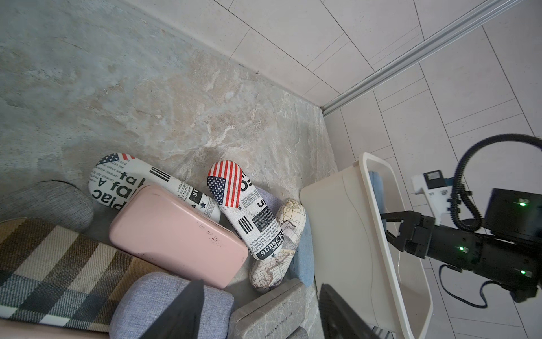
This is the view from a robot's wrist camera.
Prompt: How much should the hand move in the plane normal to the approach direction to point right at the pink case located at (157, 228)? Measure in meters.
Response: Left by 0.116 m and down by 0.051 m

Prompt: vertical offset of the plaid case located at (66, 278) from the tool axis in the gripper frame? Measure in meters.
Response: Down by 0.045 m

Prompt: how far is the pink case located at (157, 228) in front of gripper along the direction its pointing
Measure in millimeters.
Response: 98 mm

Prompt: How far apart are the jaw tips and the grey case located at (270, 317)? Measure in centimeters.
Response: 21.0 cm

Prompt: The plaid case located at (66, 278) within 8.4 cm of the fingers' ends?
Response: Nope

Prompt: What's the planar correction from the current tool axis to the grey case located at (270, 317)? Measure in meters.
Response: Right by 0.009 m and down by 0.190 m

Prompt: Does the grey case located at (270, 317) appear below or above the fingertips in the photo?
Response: Below

